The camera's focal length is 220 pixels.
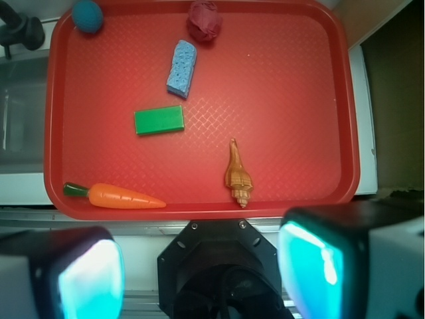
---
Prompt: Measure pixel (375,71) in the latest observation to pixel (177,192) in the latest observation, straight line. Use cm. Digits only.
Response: 32.5

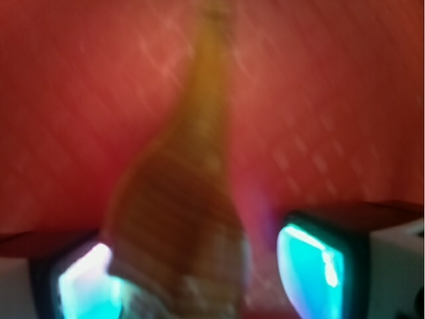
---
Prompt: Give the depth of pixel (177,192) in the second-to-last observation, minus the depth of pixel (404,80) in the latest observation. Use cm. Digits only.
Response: 22.4

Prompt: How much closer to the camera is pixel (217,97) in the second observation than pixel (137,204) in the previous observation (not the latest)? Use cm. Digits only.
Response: 20.8

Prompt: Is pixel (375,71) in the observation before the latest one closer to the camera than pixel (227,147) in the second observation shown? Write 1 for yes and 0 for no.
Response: 0

